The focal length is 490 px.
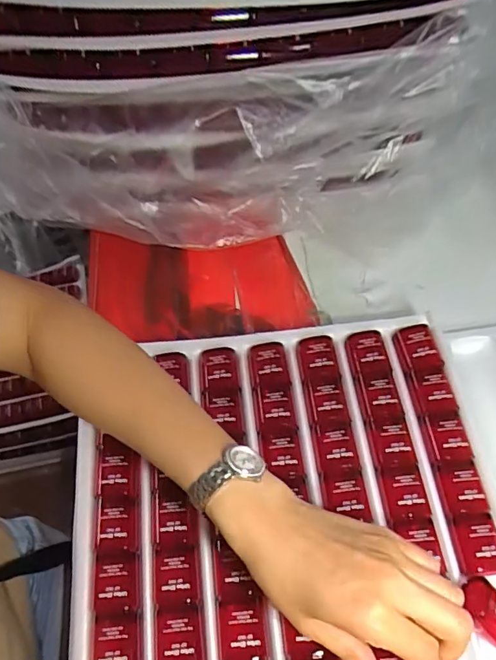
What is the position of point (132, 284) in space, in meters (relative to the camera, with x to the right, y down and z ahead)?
(-0.128, -0.037, 0.570)

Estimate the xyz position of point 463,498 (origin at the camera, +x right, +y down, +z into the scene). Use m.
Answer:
(0.151, 0.121, 0.325)

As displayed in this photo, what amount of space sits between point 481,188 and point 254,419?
317 mm

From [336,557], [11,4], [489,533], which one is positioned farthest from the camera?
[11,4]

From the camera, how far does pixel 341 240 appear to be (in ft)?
1.709

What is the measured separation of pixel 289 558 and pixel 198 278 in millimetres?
352

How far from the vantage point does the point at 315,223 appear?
46.8 centimetres

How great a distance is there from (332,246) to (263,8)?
195 mm

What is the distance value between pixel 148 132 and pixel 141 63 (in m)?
0.046

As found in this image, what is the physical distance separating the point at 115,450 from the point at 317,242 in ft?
1.005

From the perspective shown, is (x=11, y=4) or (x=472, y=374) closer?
(x=11, y=4)

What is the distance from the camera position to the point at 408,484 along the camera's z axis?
13.06 inches

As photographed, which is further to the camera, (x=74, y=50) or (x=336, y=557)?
(x=74, y=50)

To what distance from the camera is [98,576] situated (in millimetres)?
296

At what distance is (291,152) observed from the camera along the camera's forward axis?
0.458 metres

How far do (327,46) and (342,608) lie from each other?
39.6 cm

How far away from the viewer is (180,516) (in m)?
0.322

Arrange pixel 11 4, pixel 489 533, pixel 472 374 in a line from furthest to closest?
pixel 472 374 → pixel 11 4 → pixel 489 533

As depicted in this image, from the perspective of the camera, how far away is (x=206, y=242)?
0.437 meters

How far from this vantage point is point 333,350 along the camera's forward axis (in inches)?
16.36

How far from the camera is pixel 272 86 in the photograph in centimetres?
44.4

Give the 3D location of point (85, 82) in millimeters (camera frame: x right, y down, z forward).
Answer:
(-124, -173, 435)

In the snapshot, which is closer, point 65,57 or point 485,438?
point 65,57
